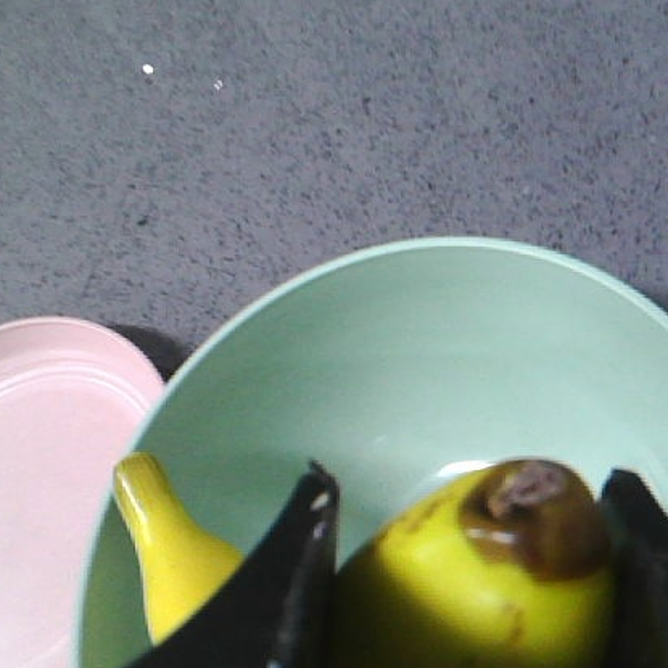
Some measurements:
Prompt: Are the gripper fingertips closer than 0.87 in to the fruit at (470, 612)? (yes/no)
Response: no

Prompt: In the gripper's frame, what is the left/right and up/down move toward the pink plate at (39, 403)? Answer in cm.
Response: left by 19.5 cm and down by 10.4 cm

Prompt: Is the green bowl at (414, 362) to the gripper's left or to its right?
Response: left

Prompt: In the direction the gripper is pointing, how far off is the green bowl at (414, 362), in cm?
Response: 16.8 cm

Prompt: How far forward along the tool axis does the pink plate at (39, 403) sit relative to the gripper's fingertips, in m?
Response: 0.250 m

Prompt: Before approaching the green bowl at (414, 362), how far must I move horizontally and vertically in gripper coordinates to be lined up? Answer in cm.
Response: left by 1.0 cm and down by 4.8 cm

